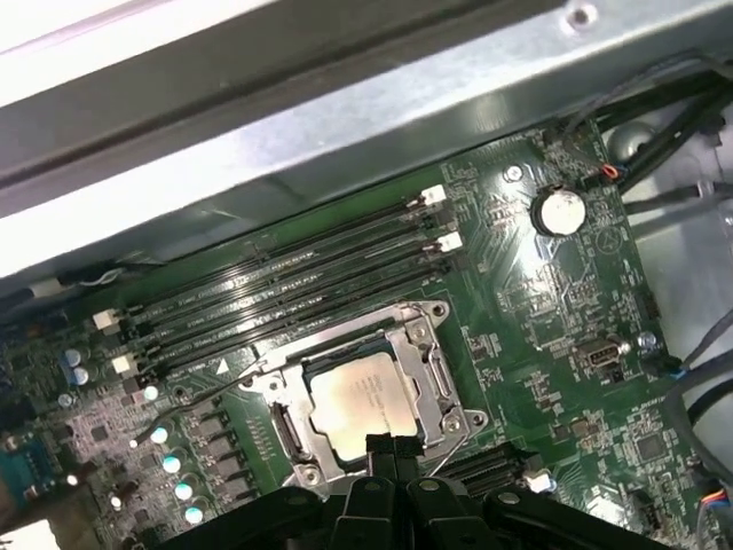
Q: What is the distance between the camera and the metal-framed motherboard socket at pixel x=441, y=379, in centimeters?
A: 21.0 centimeters
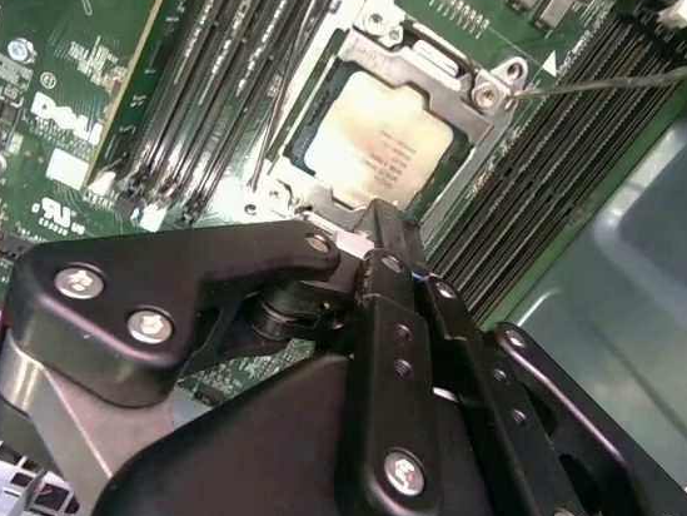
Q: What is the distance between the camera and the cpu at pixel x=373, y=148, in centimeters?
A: 18.1 centimeters
